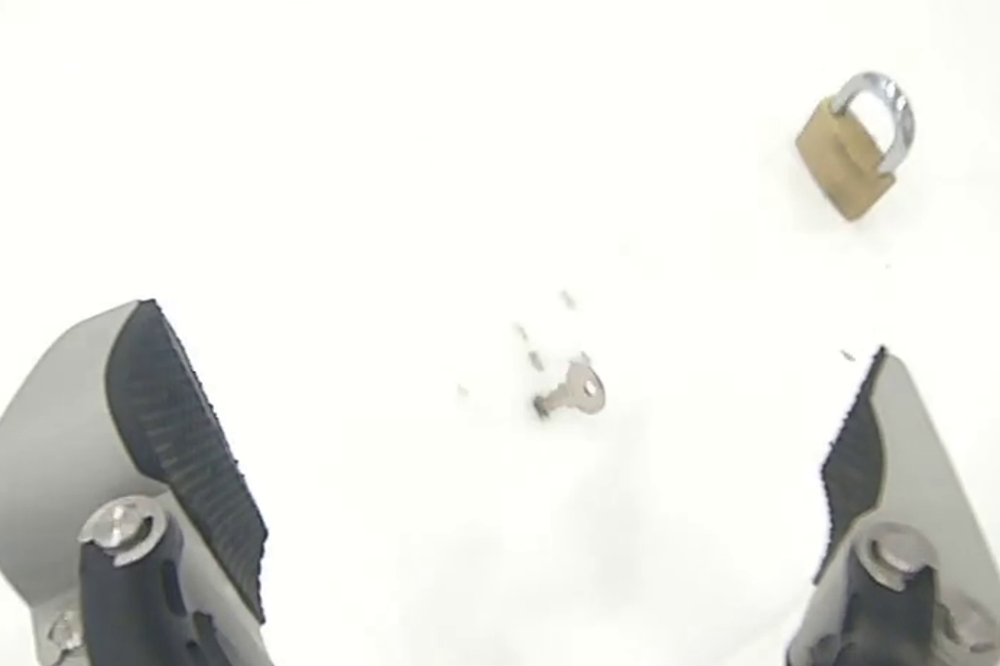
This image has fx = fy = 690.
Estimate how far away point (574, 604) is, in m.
0.256
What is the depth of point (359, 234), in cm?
29.7
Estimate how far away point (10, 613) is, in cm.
26.1
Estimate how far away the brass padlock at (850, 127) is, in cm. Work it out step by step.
Actual size: about 4.2 cm
Edges: (827, 98), (893, 180)
Apparent size = sqrt((893 - 827)^2 + (180 - 98)^2) = 105 px
Depth = focal length * actual size / apparent size = 690 * 4.2 / 105 = 27.6 cm
